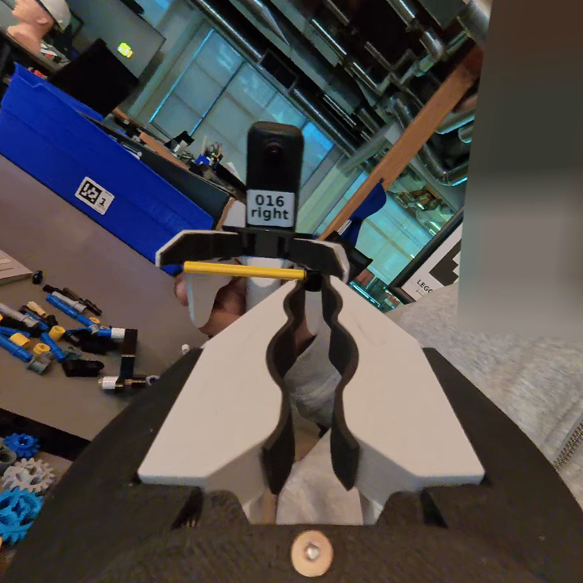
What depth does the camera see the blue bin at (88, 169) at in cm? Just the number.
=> 47.9
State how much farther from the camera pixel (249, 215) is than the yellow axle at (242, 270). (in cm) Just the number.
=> 15.5
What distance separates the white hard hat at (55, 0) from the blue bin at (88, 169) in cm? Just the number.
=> 283.7
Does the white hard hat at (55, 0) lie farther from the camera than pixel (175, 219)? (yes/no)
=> yes
